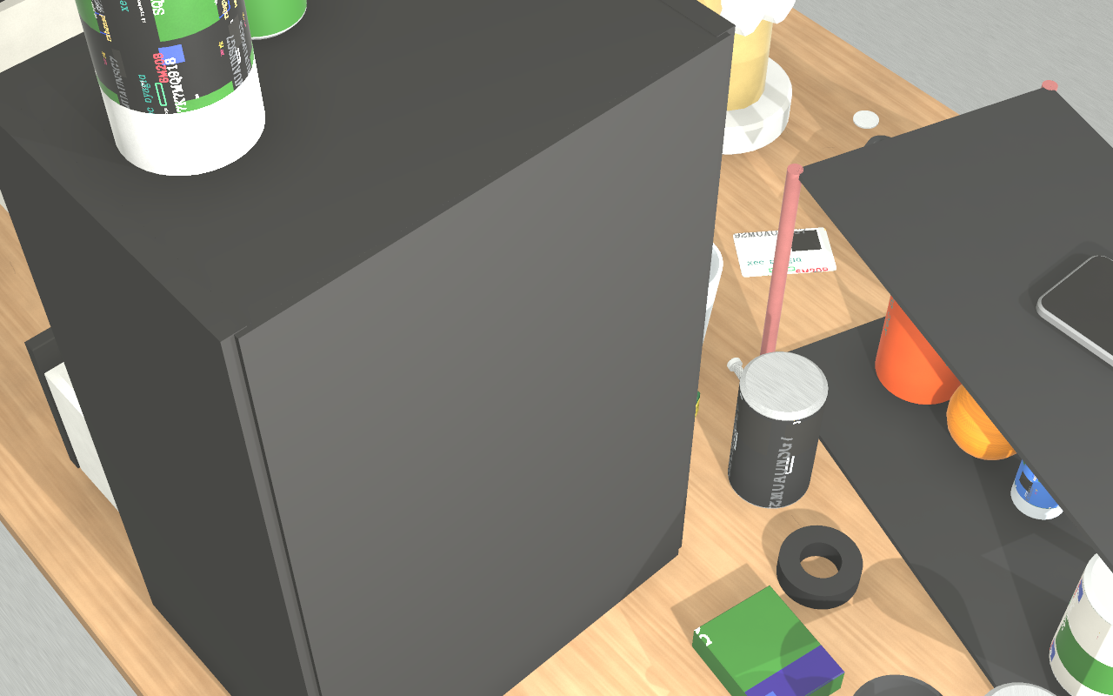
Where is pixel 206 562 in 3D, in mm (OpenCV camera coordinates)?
(-216, 132, 989)

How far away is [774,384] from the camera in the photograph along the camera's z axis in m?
1.197

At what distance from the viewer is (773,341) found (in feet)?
4.390

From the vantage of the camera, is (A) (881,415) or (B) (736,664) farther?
(A) (881,415)

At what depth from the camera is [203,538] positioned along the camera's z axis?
958 mm

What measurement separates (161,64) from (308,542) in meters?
0.270

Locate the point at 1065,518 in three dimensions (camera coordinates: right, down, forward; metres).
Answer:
(0.400, 0.133, 1.259)

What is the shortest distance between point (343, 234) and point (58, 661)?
1585 millimetres

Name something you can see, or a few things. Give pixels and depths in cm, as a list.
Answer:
- card (803,253): 145.2 cm
- can (776,429): 119.0 cm

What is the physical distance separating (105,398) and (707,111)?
39.6cm

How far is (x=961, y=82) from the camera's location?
2.932 metres

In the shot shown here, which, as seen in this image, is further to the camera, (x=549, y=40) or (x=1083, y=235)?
(x=1083, y=235)

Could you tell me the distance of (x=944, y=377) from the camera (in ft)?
4.264

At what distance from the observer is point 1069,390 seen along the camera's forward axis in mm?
1059

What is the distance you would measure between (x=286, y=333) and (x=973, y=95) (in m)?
2.381

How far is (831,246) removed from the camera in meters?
1.459

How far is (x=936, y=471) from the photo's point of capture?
1289mm

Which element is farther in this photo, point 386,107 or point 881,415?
point 881,415
